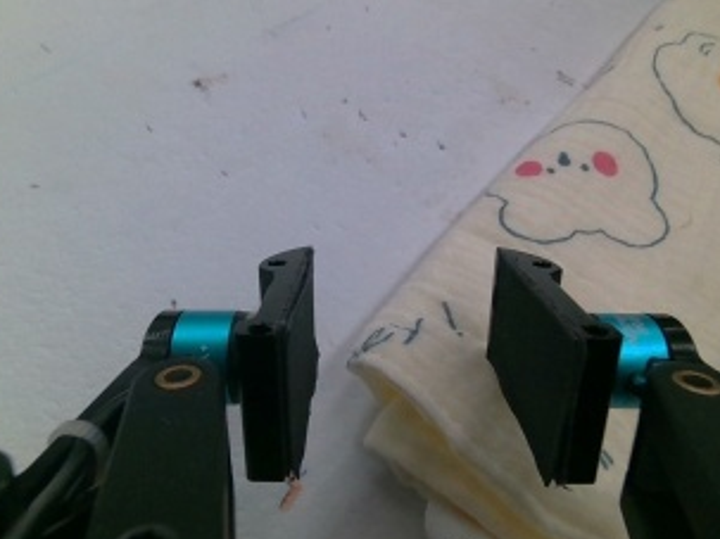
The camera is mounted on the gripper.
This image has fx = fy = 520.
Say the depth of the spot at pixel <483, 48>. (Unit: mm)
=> around 216 millimetres
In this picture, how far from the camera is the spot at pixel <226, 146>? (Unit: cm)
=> around 16.8 centimetres
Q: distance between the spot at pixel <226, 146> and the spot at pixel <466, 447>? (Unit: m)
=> around 0.123 metres
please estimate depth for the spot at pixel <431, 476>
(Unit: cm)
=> around 11.2 centimetres
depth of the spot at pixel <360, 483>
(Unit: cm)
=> around 11.8 centimetres
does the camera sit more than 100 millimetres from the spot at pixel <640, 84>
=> yes
